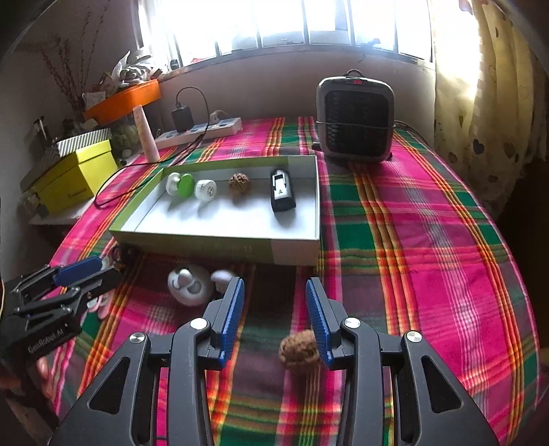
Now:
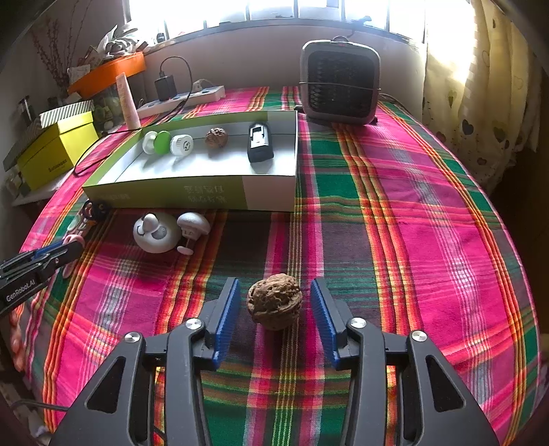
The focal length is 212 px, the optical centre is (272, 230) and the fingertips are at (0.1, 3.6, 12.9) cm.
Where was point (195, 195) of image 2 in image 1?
[224, 250]
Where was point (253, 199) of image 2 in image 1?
[280, 256]
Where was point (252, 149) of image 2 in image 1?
[275, 200]
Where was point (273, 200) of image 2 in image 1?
[298, 258]
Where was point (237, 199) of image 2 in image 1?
[265, 256]
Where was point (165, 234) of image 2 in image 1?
[199, 289]
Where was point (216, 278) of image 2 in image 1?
[249, 328]
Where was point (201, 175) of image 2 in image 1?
[231, 236]
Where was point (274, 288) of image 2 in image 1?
[302, 344]
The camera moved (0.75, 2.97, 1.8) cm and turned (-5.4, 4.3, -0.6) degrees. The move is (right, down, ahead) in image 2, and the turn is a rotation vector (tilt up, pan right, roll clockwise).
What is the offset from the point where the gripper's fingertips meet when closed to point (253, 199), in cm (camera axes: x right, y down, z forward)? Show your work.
In image 1: (280, 256)
Lens distortion: small
Corrected for the turn = (280, 256) rotated by (5.4, -4.3, 0.6) degrees = (264, 236)
Shift in y = 236 - 199 = 37 px
Pixels from centre = 236 - 230 = 6 px
Depth = (focal length * move down - pixels from centre * move ahead) / shift = (212 * 2.97 - 6 * 1.8) / 37 = (629.64 - 10.8) / 37 = 618.84 / 37 = 16.7 cm
Right of the camera = (x - centre x) * depth / focal length = (253 - 272) * 16.7 / 212 = -1.5 cm
Down from the camera = (y - centre y) * depth / focal length = (199 - 230) * 16.7 / 212 = -2.4 cm
Offset = (right, down, depth) - fingertips = (-1.5, -2.4, 16.7) - (0.1, 3.6, 12.9) = (-1.6, -6.0, 3.8) cm
Is that point where the fingertips would close? no
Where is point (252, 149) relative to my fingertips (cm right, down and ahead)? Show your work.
In image 1: (275, 200)
Lens distortion: too large to triangulate
Estimated depth: about 20.5 cm
Right of the camera: about -2.1 cm
Down from the camera: about -8.3 cm
Offset = (right, down, depth) - fingertips = (-2.1, -8.3, 20.5) - (0.1, 3.6, 12.9) = (-2.2, -11.9, 7.6) cm
Is that point where the fingertips would close? no
